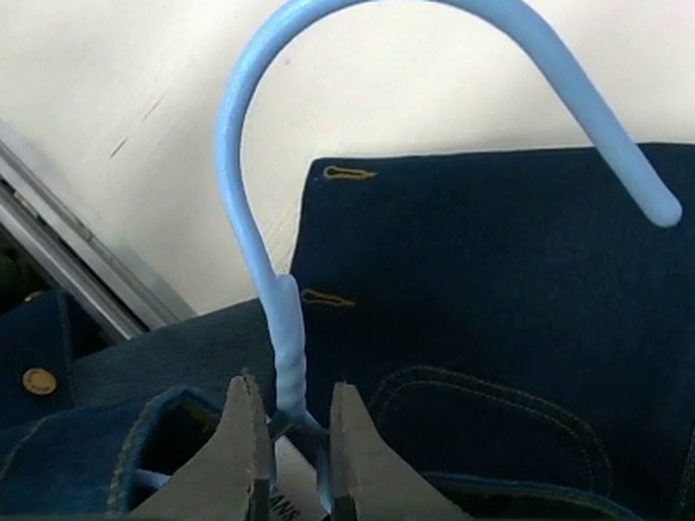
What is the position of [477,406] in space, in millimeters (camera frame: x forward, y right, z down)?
(364, 69, 78)

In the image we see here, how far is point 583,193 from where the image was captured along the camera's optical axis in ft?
1.194

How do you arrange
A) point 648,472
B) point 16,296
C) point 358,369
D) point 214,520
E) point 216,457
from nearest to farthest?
point 214,520, point 216,457, point 648,472, point 358,369, point 16,296

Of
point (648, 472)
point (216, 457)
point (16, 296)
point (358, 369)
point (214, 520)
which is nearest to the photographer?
point (214, 520)

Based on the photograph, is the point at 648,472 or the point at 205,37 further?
the point at 205,37

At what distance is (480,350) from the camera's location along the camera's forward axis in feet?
1.209

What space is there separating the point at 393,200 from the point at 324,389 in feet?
0.373

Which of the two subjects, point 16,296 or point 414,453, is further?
point 16,296

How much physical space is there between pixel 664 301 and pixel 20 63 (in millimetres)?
434

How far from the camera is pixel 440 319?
0.376 metres

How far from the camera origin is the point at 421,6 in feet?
1.366

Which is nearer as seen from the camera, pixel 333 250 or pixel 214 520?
pixel 214 520

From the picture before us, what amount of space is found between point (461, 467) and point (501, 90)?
0.212m

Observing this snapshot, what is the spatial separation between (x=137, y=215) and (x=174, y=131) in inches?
2.33

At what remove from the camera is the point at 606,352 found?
0.353 m

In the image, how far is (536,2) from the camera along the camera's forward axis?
402mm

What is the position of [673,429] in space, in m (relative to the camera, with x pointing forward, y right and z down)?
(0.337, 0.160, 0.083)

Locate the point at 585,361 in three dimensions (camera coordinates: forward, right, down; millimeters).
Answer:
(355, 122, 52)

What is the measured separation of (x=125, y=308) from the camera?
1.472 ft

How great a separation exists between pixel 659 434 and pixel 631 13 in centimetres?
22.7

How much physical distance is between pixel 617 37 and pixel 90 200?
13.18 inches

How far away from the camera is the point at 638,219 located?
0.356 metres

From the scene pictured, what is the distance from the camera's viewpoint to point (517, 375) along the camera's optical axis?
363 millimetres
